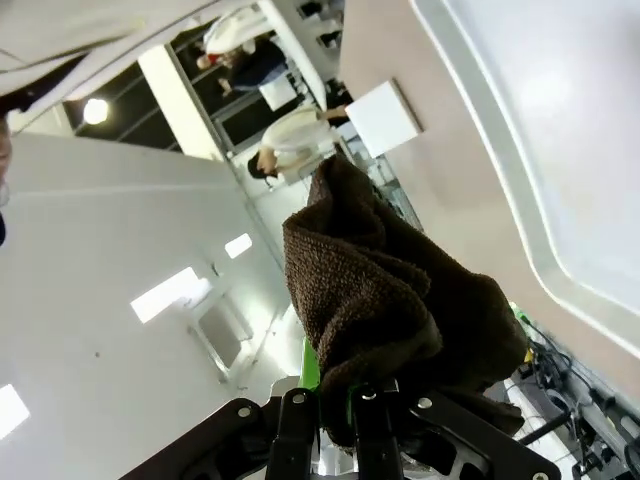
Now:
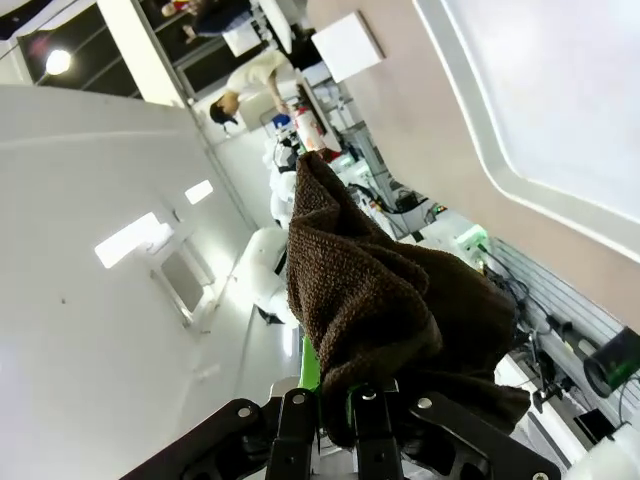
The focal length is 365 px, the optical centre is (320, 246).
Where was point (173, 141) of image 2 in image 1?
[212, 194]
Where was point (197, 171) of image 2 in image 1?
[236, 225]
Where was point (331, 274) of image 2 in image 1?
moved
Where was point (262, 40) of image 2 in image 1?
[298, 93]
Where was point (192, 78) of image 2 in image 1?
[230, 131]
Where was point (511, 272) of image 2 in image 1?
[553, 344]
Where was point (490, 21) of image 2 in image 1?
[543, 108]
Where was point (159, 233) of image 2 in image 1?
[197, 288]
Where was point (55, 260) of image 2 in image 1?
[90, 313]
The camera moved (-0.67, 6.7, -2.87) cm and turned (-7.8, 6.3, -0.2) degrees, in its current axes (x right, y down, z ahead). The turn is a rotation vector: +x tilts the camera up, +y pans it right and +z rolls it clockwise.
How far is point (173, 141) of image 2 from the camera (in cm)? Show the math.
In image 1: (212, 194)
Lens distortion: too large to triangulate
Estimated depth ≈ 461.2 cm
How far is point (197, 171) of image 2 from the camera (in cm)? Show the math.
In image 1: (236, 225)
Lens distortion: small
With the camera's turn undone = (236, 225) rotated by (7.8, -6.3, 0.2) degrees = (191, 172)
Parallax in x = 191 - 197 = -6 px, too small to triangulate
Estimated depth ≈ 492.2 cm
